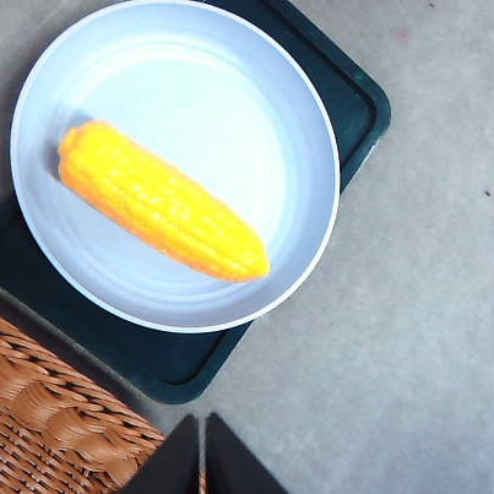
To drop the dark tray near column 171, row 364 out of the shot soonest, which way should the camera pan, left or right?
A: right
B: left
A
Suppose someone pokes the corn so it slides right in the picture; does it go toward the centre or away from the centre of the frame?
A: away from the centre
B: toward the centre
B
